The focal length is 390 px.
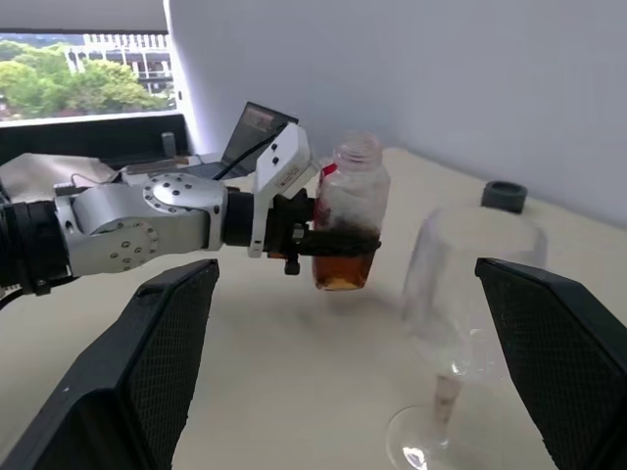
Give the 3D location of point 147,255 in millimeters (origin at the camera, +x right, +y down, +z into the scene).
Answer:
(-127, 15, 304)

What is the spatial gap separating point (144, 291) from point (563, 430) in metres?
0.08

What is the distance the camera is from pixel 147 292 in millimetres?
76

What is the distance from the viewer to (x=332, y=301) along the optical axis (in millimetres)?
415

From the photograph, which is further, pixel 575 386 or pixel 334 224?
pixel 334 224

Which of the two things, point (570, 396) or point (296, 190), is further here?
point (296, 190)

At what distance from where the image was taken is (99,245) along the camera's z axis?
11.01 inches

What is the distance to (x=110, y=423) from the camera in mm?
57

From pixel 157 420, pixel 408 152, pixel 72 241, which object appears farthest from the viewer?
pixel 408 152

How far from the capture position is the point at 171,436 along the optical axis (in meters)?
0.07

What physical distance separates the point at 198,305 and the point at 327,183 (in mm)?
254

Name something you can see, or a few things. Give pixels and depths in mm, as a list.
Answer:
- bottle (350, 215): 340 mm

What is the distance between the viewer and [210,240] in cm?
32.9

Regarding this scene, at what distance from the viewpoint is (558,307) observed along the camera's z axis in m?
0.07

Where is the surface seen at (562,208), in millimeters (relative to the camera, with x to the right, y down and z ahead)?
(426, -46, 640)

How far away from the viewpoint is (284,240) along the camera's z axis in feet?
1.14

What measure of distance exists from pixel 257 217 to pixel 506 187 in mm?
492

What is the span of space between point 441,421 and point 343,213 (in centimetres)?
18.0
